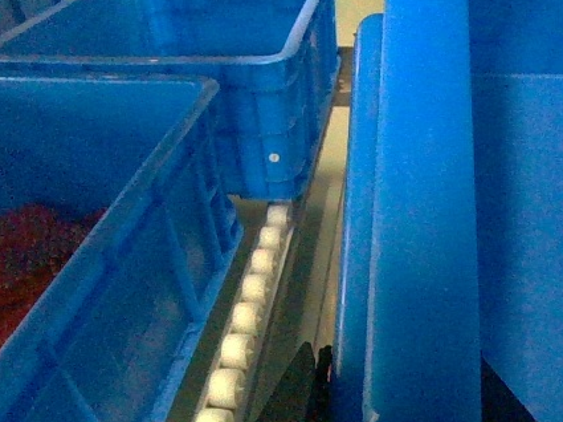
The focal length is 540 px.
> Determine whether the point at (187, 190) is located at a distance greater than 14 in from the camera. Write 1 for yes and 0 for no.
1
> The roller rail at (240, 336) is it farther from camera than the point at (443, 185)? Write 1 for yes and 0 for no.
1
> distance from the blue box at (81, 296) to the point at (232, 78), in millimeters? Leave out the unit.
279
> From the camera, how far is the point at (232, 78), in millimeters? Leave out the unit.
512
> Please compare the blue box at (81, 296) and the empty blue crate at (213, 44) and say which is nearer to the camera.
blue box
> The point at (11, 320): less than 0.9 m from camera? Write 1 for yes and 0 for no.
1
